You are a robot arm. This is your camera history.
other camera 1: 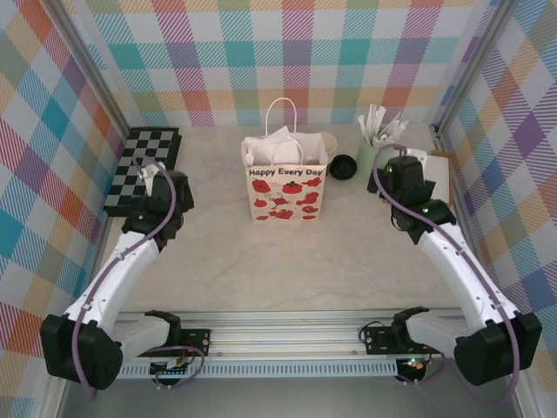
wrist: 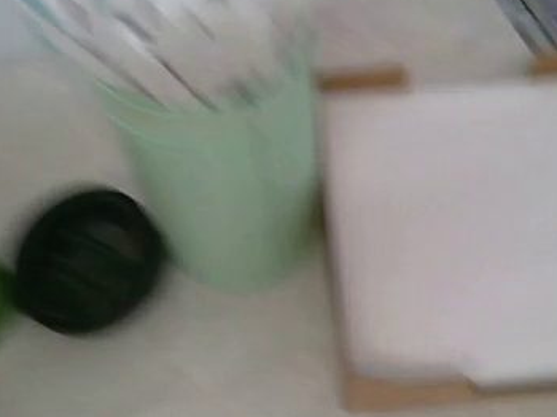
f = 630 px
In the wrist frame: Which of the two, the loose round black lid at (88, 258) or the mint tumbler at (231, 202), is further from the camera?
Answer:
loose round black lid
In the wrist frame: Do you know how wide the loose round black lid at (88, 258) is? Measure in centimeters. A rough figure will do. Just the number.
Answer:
9
